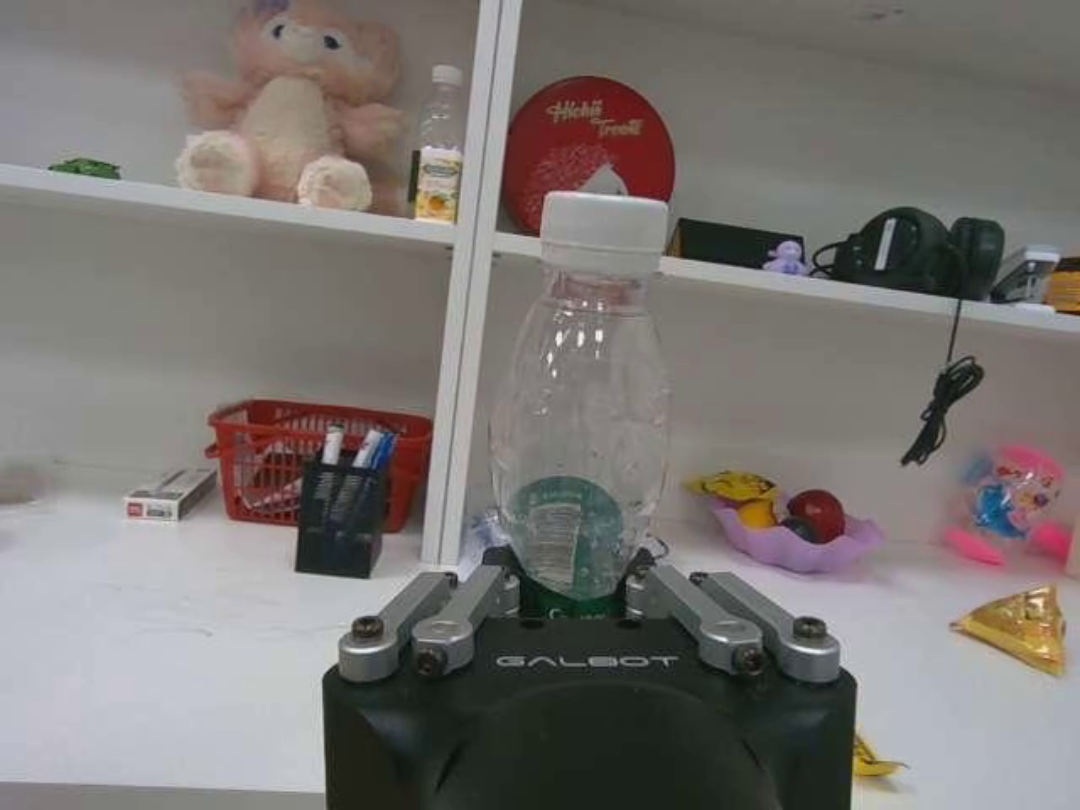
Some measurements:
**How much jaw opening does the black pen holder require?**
about 76 millimetres

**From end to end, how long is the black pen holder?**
about 110 millimetres

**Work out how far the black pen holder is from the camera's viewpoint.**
about 617 millimetres

